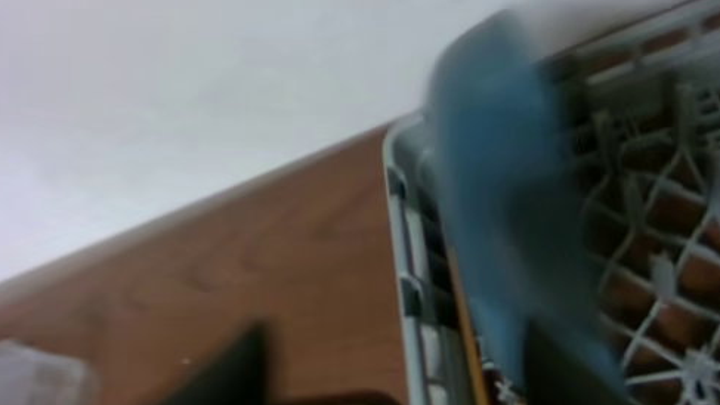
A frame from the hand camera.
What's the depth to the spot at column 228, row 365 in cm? 7.4
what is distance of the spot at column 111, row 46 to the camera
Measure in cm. 42.1
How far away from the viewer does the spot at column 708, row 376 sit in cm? 29.6
